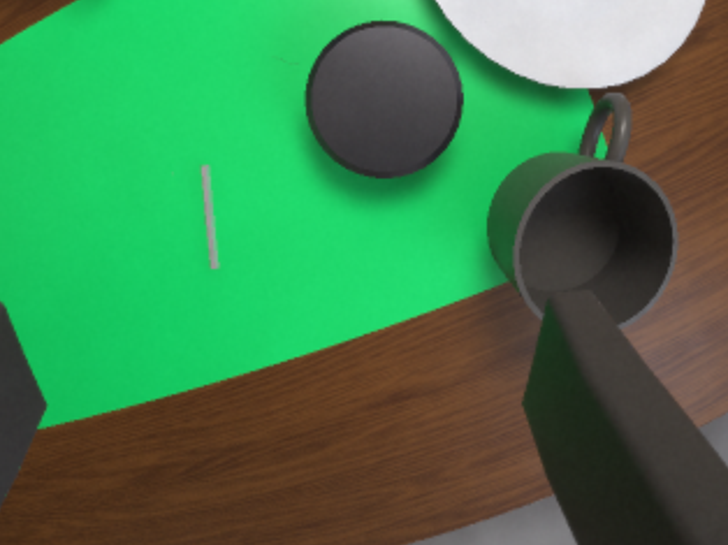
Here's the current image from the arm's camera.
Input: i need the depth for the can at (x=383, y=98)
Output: 30.2 cm
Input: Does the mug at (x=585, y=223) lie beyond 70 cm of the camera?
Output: No
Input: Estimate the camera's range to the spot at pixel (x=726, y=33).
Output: 31.7 cm
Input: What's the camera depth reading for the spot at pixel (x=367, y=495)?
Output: 40.4 cm
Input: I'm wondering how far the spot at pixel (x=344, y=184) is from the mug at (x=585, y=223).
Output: 14.8 cm
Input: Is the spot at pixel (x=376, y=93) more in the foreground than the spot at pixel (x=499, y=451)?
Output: Yes
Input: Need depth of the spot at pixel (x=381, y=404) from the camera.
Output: 38.5 cm
